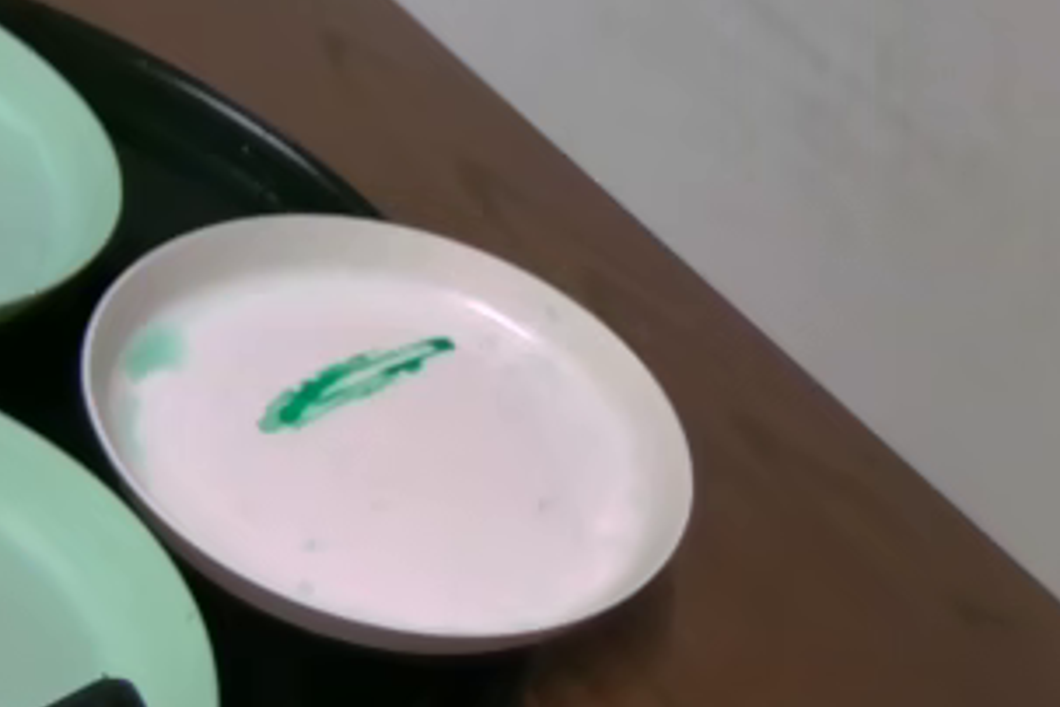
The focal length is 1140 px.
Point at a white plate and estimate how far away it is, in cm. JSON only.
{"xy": [393, 435], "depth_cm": 36.6}
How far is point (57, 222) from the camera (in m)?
0.351
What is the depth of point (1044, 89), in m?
0.565
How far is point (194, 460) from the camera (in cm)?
31.7
